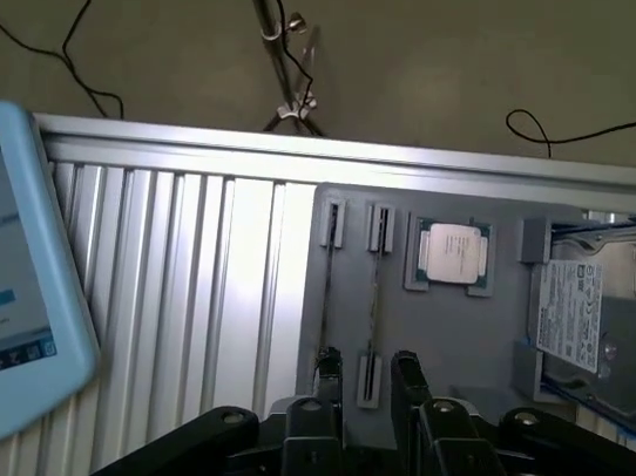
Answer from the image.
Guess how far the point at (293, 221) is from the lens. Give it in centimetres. 35.7
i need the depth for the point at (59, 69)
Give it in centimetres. 122.7
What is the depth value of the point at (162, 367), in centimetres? 35.5
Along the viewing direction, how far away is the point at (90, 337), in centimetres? 32.9
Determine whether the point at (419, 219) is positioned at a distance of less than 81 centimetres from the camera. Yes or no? yes
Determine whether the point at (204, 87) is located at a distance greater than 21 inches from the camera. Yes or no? yes
